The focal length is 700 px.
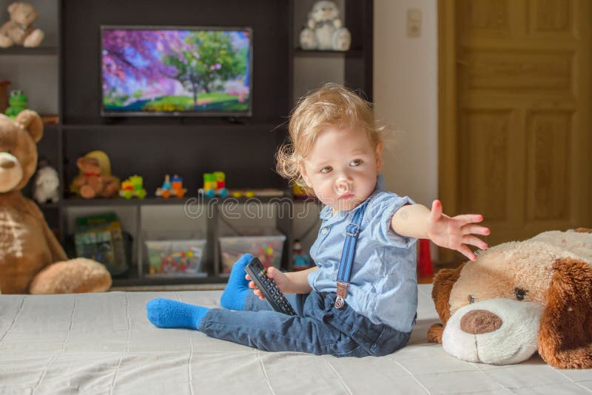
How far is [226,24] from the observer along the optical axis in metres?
3.46

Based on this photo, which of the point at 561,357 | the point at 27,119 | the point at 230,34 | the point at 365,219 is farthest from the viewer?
the point at 230,34

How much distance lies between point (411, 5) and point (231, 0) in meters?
0.92

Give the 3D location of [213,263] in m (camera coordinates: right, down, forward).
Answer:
(-0.40, 0.32, 3.39)

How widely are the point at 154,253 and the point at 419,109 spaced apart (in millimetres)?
1536

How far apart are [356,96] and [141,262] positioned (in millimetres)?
1916

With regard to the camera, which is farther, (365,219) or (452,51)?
(452,51)

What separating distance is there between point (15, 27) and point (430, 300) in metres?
2.32

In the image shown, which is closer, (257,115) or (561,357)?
(561,357)

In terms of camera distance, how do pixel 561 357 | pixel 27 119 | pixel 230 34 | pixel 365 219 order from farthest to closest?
pixel 230 34, pixel 27 119, pixel 365 219, pixel 561 357

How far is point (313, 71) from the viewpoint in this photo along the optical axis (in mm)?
3535

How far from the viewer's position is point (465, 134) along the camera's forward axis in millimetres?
3758

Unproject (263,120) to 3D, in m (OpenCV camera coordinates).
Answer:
(-0.16, -0.39, 3.53)

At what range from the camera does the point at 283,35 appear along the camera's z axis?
3490 mm

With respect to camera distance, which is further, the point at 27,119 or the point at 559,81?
the point at 559,81

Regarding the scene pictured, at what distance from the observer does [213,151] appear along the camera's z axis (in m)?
3.52

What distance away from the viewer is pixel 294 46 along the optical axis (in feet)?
11.1

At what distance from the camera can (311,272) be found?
1646mm

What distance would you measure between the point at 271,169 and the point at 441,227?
2.19 m

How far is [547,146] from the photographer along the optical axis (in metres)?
3.86

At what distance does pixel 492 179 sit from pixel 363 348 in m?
2.65

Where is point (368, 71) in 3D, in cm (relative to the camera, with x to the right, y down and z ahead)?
(34, -59, 327)

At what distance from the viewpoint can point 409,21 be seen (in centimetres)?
360
